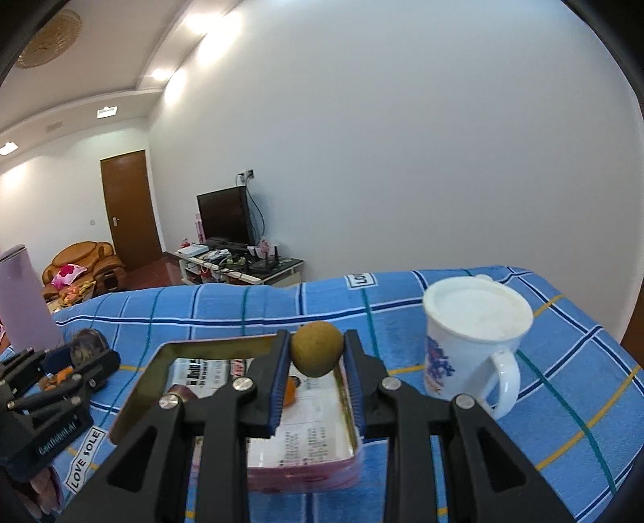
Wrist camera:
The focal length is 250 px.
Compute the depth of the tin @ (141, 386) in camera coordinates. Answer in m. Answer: 0.181
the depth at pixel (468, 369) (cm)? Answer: 14.7
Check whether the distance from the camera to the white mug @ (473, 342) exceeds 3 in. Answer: yes
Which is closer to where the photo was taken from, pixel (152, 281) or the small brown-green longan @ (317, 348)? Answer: small brown-green longan @ (317, 348)
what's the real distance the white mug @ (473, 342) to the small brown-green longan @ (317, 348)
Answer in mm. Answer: 111
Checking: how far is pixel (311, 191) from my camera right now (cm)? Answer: 140.4
